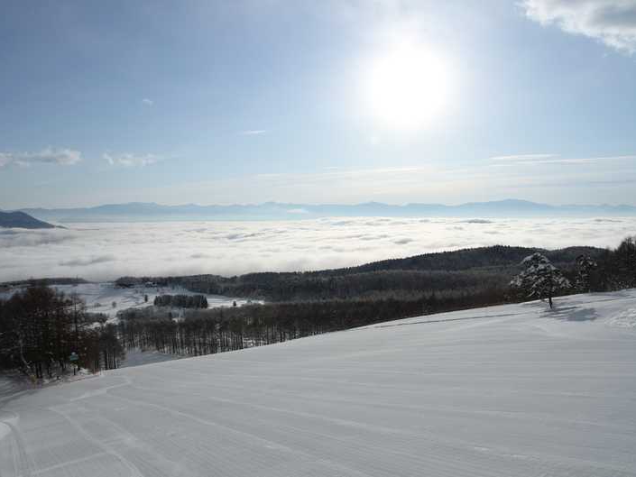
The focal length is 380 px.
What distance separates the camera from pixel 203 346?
77.3 metres

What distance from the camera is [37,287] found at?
83.9ft

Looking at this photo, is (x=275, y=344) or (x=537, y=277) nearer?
(x=275, y=344)

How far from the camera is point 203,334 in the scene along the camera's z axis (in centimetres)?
7749

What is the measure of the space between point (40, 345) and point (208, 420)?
23.7 meters

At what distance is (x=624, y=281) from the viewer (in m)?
52.2

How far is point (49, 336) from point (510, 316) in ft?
103

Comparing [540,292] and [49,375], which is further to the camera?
[540,292]

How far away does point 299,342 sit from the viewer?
1030 inches

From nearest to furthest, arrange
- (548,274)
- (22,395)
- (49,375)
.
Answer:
(22,395)
(49,375)
(548,274)

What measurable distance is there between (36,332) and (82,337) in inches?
119

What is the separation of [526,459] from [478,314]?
28.9 metres

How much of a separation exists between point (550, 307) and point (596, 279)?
38.1 meters

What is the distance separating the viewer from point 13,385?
22.4m

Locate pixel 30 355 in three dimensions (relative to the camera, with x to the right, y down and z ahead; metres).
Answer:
(-19.26, 7.82, 24.97)

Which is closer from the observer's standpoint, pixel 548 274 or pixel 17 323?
pixel 17 323

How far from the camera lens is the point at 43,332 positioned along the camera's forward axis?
81.2 feet

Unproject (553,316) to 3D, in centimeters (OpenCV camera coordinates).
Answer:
(1365, 453, 2186)

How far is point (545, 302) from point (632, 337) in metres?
24.9

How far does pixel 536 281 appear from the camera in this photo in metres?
31.6

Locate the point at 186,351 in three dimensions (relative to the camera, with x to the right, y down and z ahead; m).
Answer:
(-27.25, 23.23, 77.34)

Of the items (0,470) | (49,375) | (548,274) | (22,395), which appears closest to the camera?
(0,470)

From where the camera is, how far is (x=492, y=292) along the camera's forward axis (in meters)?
75.5
